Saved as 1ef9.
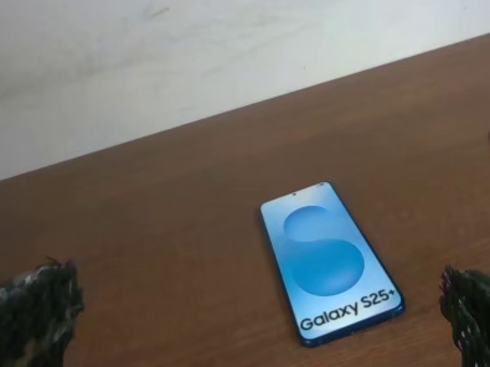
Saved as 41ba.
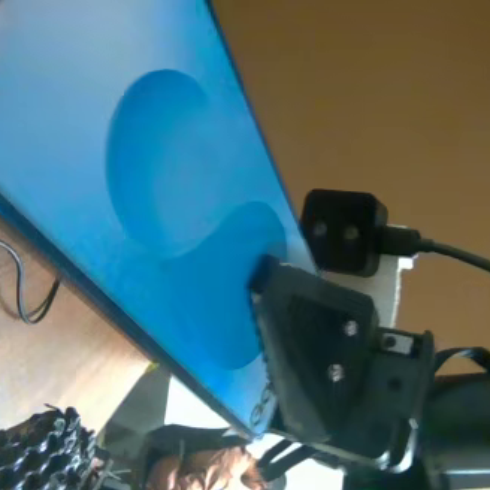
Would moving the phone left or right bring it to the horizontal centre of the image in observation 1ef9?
Left.
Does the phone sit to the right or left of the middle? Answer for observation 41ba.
Left.
